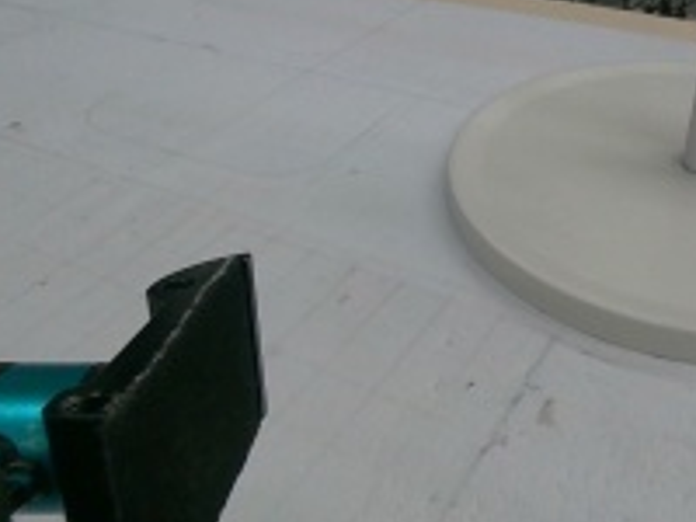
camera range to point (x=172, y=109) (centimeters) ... 39.7
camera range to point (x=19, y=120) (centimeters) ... 40.4
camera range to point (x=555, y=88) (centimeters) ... 35.6
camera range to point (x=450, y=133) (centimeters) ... 35.2
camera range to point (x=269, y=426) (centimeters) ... 22.4
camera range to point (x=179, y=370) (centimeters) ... 8.1
